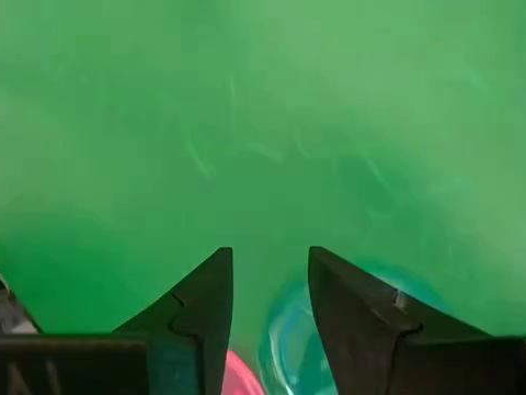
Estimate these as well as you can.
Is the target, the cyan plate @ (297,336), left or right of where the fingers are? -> right
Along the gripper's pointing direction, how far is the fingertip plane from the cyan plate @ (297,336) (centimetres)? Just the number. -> 14.3
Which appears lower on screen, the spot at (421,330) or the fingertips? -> the spot at (421,330)
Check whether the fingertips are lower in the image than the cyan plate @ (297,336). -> no
